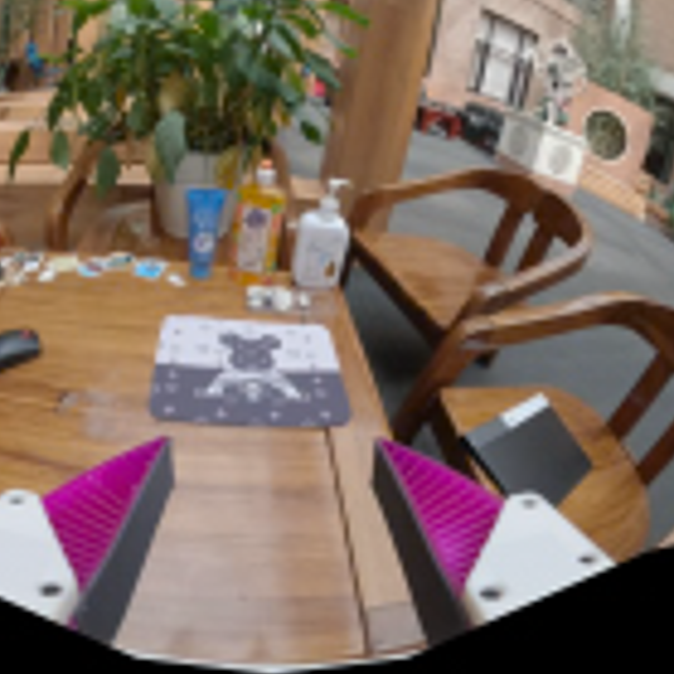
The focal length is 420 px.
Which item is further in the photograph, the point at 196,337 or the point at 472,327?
the point at 472,327

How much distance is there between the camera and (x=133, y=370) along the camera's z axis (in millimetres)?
506

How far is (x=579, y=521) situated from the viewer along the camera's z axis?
2.186ft

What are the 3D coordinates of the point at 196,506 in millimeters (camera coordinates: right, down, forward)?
(-136, 176, 391)

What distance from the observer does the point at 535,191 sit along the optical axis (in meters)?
1.311

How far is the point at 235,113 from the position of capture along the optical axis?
38.59 inches

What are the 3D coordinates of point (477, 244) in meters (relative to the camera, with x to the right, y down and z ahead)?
(0.979, -0.602, 2.756)

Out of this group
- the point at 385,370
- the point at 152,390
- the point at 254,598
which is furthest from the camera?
the point at 385,370

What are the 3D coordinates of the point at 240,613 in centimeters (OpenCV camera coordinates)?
(-7.4, 25.2, 31.3)

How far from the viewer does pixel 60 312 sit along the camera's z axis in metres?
0.548

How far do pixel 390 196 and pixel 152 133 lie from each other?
0.824m

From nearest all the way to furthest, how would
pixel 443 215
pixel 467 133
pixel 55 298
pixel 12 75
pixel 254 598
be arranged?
pixel 254 598 → pixel 55 298 → pixel 443 215 → pixel 12 75 → pixel 467 133

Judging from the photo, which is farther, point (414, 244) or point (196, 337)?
point (414, 244)

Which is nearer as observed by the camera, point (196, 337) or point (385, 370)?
point (196, 337)

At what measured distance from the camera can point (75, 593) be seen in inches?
2.45

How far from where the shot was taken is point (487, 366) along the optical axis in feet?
5.652

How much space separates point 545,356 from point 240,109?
1.719m

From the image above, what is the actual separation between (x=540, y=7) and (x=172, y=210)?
8208 millimetres

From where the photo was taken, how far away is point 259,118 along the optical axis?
997 millimetres

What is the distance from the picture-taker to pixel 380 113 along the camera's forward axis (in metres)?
1.588

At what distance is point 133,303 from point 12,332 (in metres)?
0.207

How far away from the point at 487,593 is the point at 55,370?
0.553 metres

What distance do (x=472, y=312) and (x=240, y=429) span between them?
67.4 centimetres
